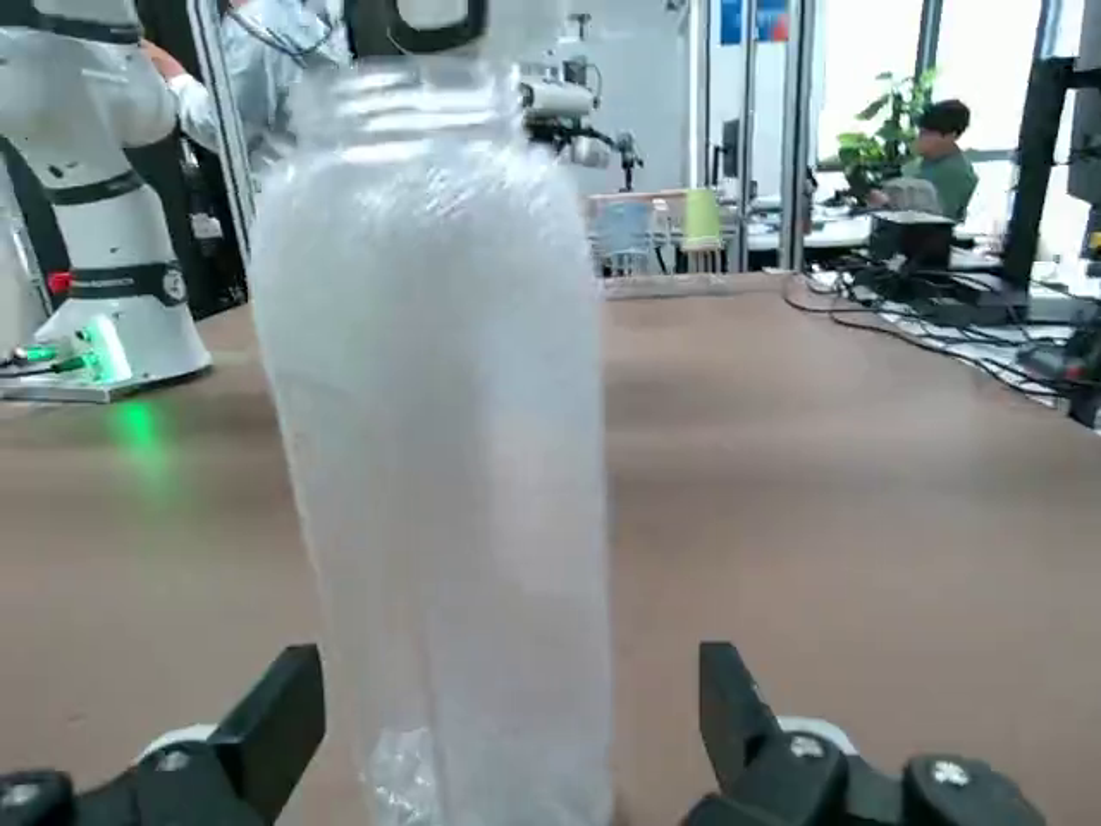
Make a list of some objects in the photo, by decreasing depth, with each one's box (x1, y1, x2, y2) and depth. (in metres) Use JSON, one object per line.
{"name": "black box", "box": [869, 212, 955, 268], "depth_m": 1.023}
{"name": "clear plastic bottle", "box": [251, 60, 612, 826], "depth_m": 0.143}

